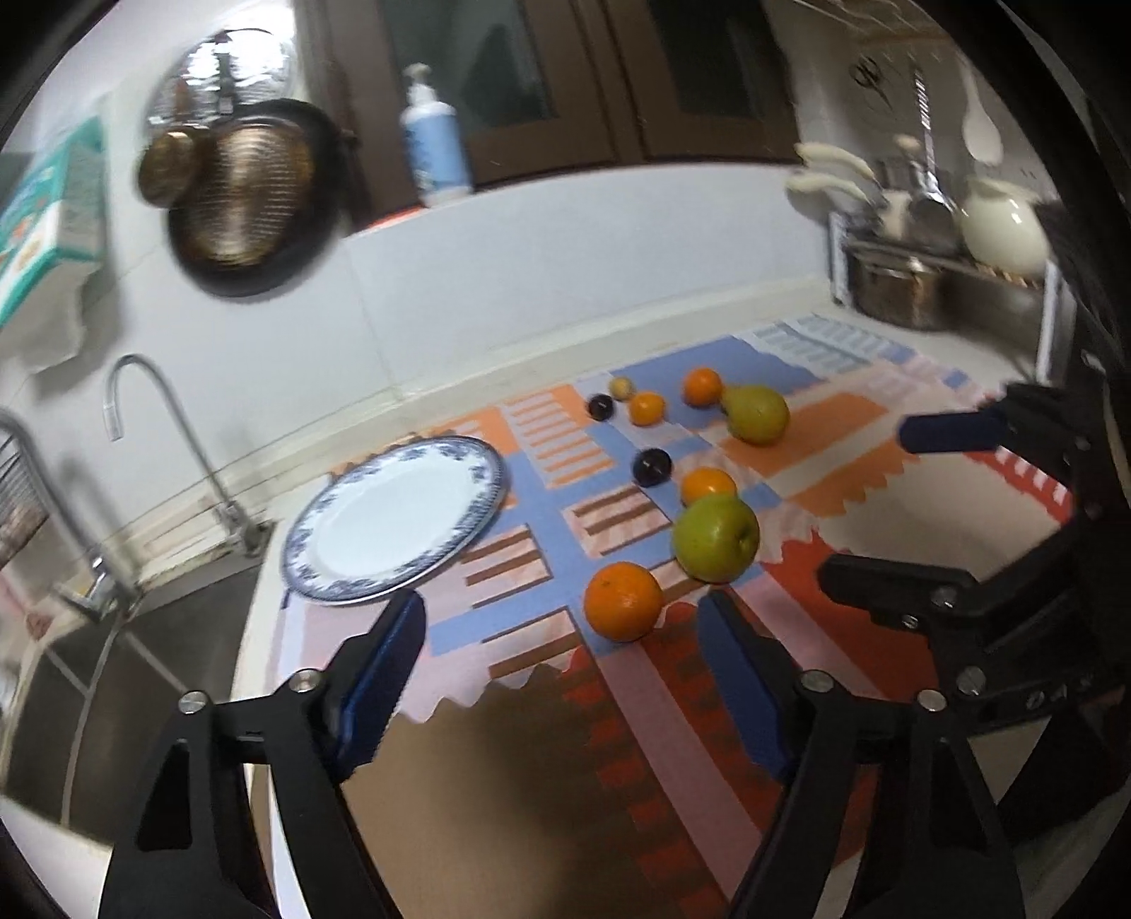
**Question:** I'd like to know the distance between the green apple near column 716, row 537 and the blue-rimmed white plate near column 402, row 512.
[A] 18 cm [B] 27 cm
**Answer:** [B] 27 cm

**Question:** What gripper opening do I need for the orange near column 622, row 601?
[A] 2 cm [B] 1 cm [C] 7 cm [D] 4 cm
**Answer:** [D] 4 cm

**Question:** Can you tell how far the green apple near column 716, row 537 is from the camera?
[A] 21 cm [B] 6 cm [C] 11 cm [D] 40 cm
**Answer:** [A] 21 cm

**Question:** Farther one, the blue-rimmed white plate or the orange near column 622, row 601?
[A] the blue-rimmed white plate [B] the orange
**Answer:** [A] the blue-rimmed white plate

